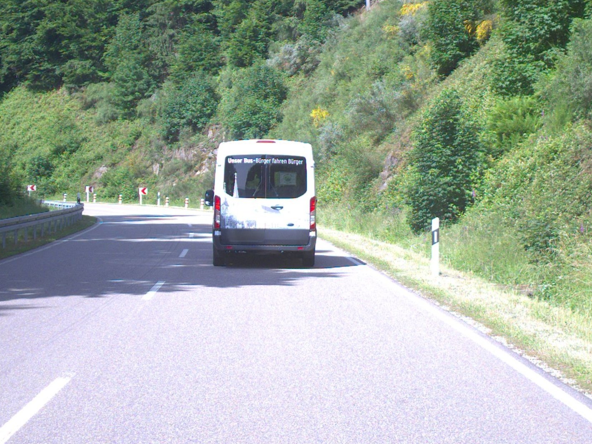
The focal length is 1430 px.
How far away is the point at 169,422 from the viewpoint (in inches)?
375

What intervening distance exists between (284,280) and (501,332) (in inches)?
341

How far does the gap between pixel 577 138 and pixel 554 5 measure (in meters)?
10.1

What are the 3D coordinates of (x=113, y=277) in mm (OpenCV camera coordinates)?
(-3117, 934, 24450)

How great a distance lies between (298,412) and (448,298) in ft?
34.5

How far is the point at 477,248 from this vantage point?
31.9 meters

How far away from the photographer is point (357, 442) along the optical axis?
8641mm

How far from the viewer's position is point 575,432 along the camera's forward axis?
907 centimetres

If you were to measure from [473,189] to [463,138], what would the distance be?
1727 mm

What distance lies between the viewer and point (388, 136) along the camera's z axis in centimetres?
6618

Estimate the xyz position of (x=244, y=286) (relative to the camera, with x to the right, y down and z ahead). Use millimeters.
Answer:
(-810, 1002, 22274)

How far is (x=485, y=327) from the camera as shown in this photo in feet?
53.0

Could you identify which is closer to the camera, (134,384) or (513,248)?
(134,384)

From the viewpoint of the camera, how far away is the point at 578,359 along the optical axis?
12.8 m

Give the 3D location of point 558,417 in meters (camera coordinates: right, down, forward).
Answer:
(1.80, 1.33, 9.75)

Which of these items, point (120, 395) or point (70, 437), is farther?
point (120, 395)

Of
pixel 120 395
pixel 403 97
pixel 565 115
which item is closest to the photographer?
pixel 120 395

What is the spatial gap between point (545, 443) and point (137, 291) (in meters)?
13.1

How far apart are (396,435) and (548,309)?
9779 millimetres

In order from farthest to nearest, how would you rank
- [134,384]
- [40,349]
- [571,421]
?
[40,349], [134,384], [571,421]

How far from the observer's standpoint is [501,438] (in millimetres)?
8895

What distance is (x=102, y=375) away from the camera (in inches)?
464

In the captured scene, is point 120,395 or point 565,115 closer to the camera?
point 120,395
